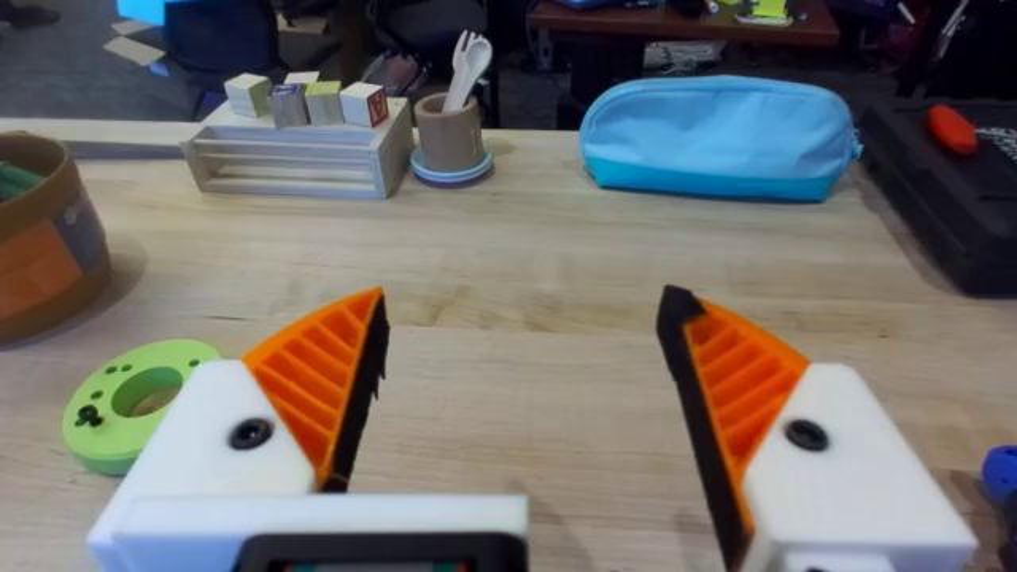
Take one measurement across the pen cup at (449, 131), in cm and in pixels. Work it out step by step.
Actual span ≈ 5.5 cm
Edges: (420, 136), (480, 127)
Span in pixels = √((480 − 420)² + (136 − 127)²) = 61 px
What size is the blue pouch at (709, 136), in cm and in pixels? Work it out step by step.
Actual span ≈ 24.0 cm
Edges: (580, 130), (856, 143)
Span in pixels = √((856 − 580)² + (143 − 130)²) = 276 px
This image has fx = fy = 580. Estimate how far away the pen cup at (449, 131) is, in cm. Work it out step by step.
Depth = focal length × actual span / span in pixels = 580 × 5.5 / 61 = 52.3 cm
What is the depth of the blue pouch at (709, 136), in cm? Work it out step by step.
Depth = focal length × actual span / span in pixels = 580 × 24.0 / 276 = 50.4 cm
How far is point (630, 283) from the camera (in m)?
0.44
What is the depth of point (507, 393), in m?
0.36
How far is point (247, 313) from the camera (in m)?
0.42
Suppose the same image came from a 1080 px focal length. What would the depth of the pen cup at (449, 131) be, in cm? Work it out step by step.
Depth = focal length × actual span / span in pixels = 1080 × 5.5 / 61 = 97.4 cm
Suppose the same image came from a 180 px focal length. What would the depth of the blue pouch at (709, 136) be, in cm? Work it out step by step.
Depth = focal length × actual span / span in pixels = 180 × 24.0 / 276 = 15.7 cm
